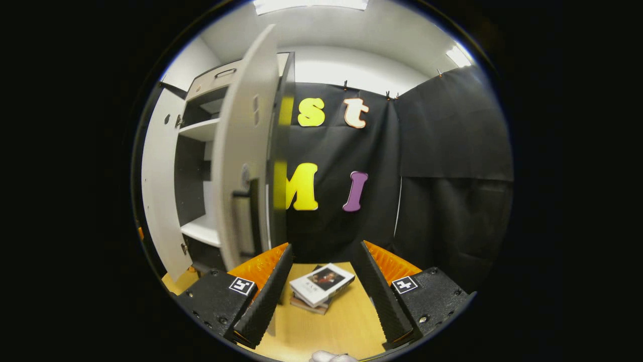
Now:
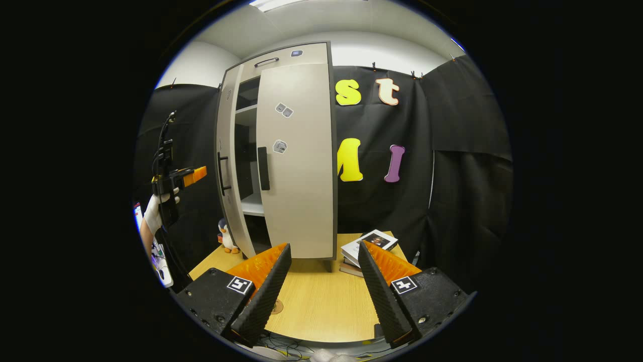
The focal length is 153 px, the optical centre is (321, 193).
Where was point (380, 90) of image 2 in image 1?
[346, 111]
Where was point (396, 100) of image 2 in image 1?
[363, 123]
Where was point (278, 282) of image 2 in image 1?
on the gripper
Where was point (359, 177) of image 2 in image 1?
[314, 206]
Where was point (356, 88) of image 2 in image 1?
[321, 108]
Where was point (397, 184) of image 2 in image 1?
[357, 213]
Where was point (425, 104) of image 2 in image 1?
[398, 125]
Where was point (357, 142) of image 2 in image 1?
[314, 167]
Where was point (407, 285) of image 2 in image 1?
on the gripper
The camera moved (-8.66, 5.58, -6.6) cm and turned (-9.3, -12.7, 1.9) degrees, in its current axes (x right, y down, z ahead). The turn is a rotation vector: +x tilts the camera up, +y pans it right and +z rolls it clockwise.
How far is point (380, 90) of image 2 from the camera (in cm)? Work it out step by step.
In image 1: (346, 111)
Lens distortion: too large to triangulate
Depth by eye: about 75.9 cm
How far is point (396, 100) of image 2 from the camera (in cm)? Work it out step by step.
In image 1: (363, 123)
Lens distortion: too large to triangulate
Depth by eye: about 76.7 cm
